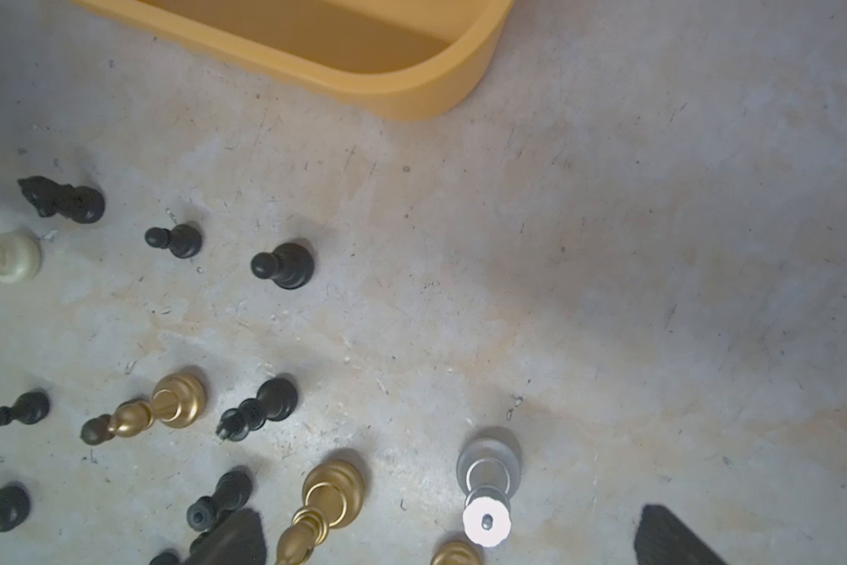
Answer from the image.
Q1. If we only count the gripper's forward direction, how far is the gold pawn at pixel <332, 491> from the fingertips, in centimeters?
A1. Approx. 6.6 centimeters.

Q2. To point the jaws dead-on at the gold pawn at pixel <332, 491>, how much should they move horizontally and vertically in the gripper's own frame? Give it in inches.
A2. Left by 2.2 inches and down by 3.2 inches.

